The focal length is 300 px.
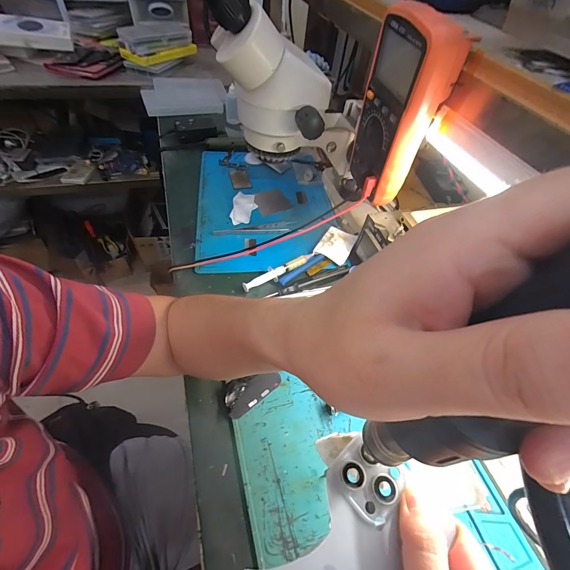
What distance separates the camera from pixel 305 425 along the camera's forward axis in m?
0.335

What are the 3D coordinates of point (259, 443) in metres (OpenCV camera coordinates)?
(-0.027, 0.168, 0.318)

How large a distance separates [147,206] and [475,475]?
4.534 ft

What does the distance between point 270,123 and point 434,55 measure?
209mm

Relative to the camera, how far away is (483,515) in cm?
29.5

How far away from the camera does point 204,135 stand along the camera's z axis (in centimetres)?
66.4

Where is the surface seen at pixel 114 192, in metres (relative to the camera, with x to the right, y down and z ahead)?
(-0.764, -0.412, 1.338)

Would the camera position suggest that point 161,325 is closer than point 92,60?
Yes

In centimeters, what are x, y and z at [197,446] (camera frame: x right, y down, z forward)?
(-9.2, 17.0, 31.4)

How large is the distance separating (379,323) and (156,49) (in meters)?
1.022

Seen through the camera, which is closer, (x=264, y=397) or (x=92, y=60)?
(x=264, y=397)

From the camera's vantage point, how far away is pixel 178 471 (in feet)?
1.505

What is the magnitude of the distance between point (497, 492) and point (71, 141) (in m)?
1.380

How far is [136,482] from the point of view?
0.440 meters

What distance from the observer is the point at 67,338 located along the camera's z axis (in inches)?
9.02

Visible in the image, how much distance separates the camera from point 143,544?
1.361ft

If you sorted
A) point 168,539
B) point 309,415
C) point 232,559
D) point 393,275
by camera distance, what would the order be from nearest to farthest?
1. point 393,275
2. point 232,559
3. point 309,415
4. point 168,539

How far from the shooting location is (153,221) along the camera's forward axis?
127.5 centimetres

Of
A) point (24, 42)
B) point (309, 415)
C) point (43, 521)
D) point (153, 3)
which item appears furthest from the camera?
point (153, 3)

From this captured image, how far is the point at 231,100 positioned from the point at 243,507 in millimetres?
792

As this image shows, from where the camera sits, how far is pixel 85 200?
1.380 meters

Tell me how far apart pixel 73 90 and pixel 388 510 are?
1.011 meters

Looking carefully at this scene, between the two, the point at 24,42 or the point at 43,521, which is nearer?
the point at 43,521
